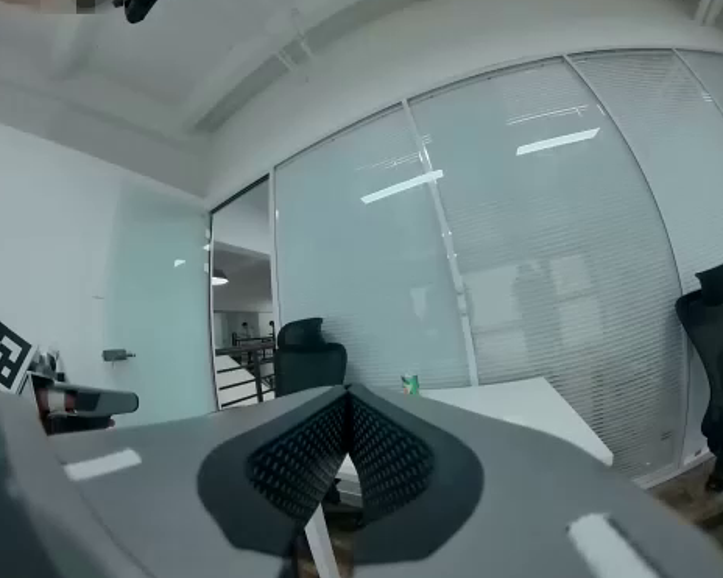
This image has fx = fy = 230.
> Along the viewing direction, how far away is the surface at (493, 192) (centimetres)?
98.7 cm from the camera.
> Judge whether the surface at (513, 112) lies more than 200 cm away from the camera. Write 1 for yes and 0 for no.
0
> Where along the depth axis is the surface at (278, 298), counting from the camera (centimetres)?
150.5 cm or so.
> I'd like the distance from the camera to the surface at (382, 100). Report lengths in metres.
1.287 m.
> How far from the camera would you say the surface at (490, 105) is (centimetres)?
The camera is 99.3 cm from the surface at (490, 105).
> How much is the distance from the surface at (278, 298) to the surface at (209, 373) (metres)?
approx 1.076 m
